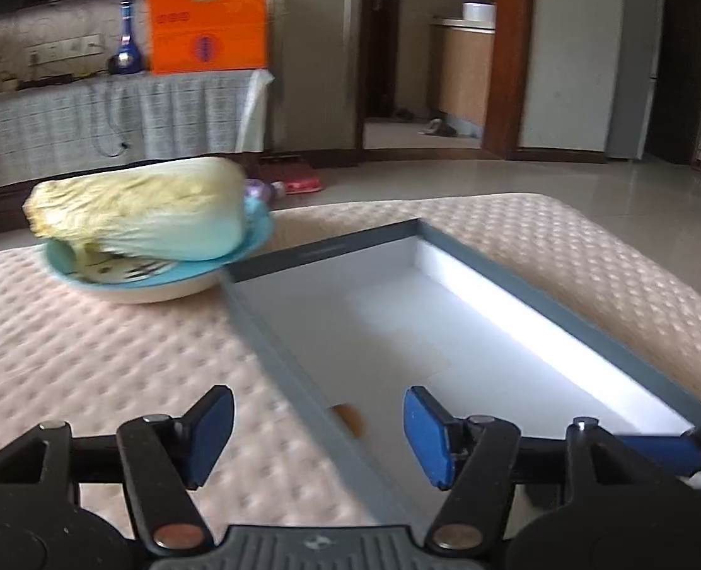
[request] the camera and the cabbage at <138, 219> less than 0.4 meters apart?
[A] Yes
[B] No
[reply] [A] Yes
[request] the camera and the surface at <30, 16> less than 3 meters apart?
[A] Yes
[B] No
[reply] [A] Yes
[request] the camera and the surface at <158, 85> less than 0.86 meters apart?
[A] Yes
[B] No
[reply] [B] No
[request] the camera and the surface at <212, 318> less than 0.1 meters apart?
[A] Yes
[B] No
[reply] [B] No
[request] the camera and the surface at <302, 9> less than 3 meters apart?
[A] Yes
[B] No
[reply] [A] Yes
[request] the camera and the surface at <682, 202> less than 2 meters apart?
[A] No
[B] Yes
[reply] [A] No
